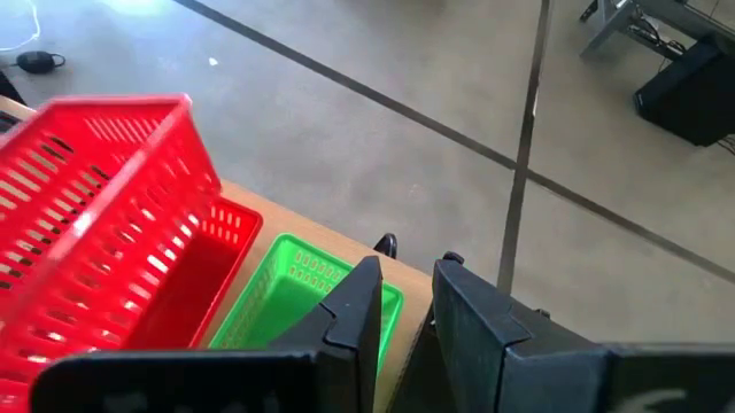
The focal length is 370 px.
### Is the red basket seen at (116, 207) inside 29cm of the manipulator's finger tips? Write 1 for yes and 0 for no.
1

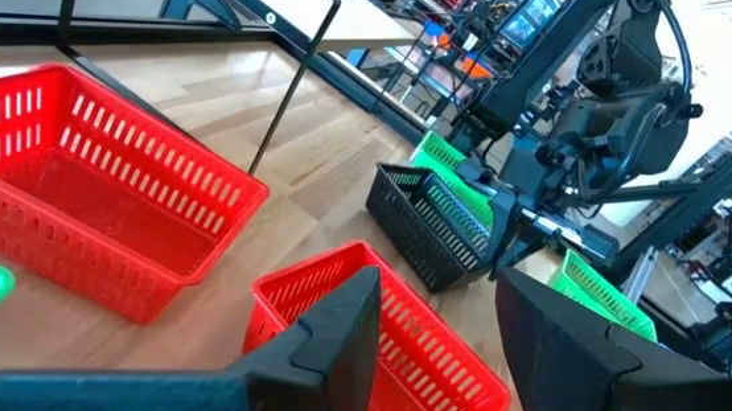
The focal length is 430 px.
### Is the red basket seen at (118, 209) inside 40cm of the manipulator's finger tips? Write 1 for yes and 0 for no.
1

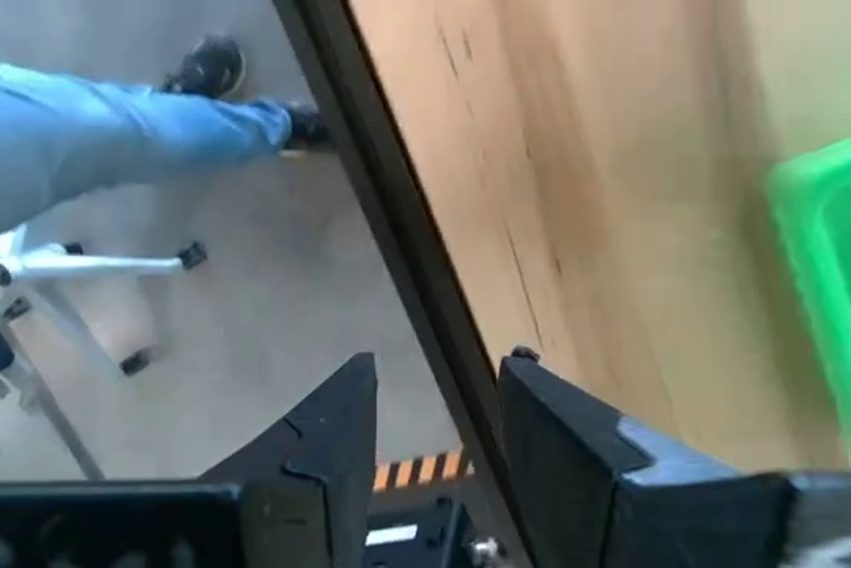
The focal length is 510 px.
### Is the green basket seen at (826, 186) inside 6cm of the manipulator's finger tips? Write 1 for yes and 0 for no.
0

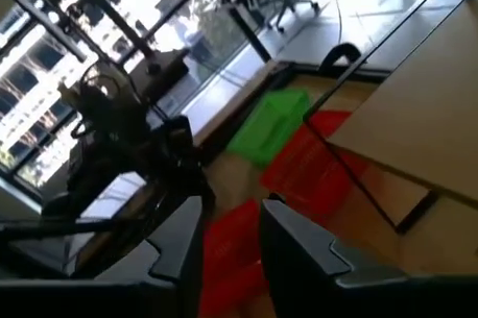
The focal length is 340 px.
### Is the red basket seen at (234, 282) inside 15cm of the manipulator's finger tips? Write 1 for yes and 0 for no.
0

